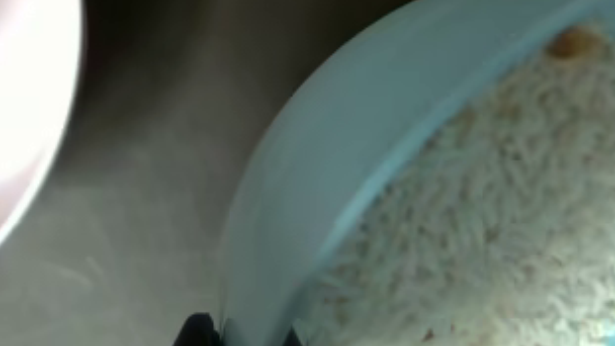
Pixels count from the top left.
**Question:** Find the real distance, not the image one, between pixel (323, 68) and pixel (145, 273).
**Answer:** roughly 69 millimetres

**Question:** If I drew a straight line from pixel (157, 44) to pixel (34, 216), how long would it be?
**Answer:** About 54 millimetres, straight-line.

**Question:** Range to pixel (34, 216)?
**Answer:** It's about 158 millimetres away.

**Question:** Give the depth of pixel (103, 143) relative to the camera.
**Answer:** Around 156 millimetres.

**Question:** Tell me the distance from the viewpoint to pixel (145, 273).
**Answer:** Maybe 163 millimetres.

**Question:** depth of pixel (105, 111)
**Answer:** Its depth is about 154 millimetres.

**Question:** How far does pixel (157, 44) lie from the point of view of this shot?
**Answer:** Looks like 152 millimetres.

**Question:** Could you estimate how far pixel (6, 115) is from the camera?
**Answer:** That's 149 millimetres.

